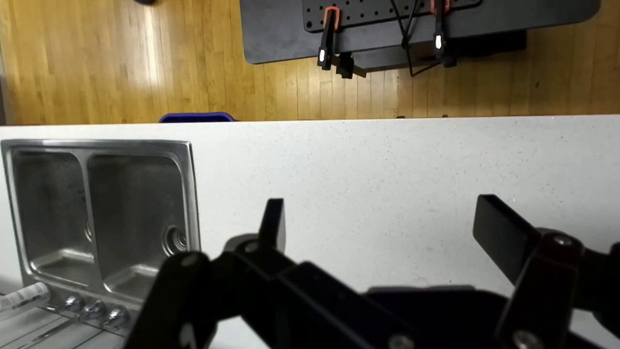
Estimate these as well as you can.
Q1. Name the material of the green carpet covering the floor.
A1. The floor isn't green carpet; it's light brown wood.

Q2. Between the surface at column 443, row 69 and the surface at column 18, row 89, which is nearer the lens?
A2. It looks like the surface at column 443, row 69 is nearer.

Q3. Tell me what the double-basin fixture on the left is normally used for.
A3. Washing dishes and hands

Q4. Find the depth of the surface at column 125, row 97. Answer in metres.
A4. The camera is 2.09 m from the surface at column 125, row 97.

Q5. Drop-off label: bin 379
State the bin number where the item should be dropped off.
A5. Bin 379

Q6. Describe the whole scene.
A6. The view looks down on a white countertop with a metal double sink at the left, and black gripper parts reach in from the bottom. Beyond the counter is a wooden floor, with a dark table at the top holding clamps with orange parts and a black cable. A blue-purple object is partly visible just past the counter's far edge.

